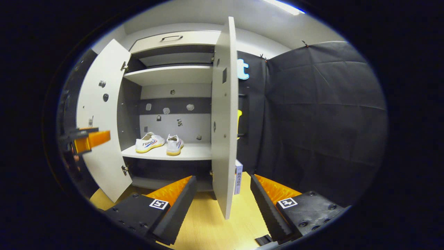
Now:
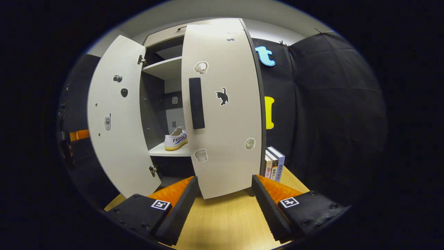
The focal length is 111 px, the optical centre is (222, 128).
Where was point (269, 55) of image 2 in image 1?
[245, 68]
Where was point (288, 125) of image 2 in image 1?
[253, 137]
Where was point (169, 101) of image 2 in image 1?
[143, 107]
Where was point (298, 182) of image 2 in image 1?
hidden
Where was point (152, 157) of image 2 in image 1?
[124, 158]
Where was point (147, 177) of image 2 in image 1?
[120, 176]
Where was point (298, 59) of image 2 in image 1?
[273, 73]
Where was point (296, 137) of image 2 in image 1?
[262, 148]
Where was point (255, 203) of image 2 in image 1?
[215, 206]
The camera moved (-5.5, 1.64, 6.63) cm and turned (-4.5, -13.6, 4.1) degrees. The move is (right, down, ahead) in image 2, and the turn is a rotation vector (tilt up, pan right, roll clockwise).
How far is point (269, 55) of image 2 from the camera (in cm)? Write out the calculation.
Same point in image 1: (245, 68)
Lens distortion: too large to triangulate
Depth ≈ 79.0 cm
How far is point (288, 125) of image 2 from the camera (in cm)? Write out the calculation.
Same point in image 1: (253, 137)
Lens distortion: too large to triangulate
Depth ≈ 95.3 cm
